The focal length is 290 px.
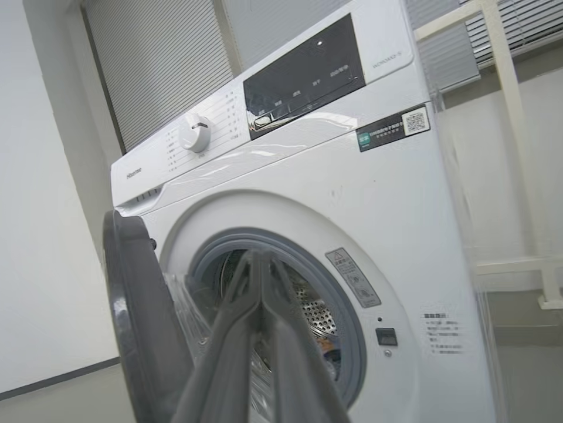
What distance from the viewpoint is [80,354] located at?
4.428 ft

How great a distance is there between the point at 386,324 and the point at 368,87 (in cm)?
25.3

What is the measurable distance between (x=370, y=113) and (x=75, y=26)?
207.9cm

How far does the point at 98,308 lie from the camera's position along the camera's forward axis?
1.41 meters

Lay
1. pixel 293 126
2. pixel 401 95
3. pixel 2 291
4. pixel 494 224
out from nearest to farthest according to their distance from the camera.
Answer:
1. pixel 401 95
2. pixel 293 126
3. pixel 494 224
4. pixel 2 291

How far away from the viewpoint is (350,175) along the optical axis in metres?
0.30

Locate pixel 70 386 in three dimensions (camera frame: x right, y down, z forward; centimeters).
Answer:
(-99.1, 83.1, 122.0)

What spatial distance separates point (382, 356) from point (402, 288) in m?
0.10

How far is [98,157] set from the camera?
1.61m

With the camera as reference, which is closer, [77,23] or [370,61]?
[370,61]

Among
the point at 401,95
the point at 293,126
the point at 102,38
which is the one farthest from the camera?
the point at 102,38

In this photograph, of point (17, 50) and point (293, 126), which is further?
point (17, 50)

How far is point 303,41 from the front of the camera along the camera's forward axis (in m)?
0.31

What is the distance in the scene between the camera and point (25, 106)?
1.31m

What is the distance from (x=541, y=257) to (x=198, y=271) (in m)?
0.98

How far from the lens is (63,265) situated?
53.43 inches

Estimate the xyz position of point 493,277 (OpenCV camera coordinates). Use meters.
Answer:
(0.679, 0.212, 0.971)

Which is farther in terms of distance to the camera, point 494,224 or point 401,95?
point 494,224

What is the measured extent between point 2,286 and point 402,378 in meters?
1.78

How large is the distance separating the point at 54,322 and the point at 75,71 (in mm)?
1446

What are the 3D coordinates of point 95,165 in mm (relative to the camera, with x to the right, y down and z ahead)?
(-1095, -269, 1576)

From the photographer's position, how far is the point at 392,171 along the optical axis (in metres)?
0.28

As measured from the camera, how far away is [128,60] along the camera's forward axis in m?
1.41
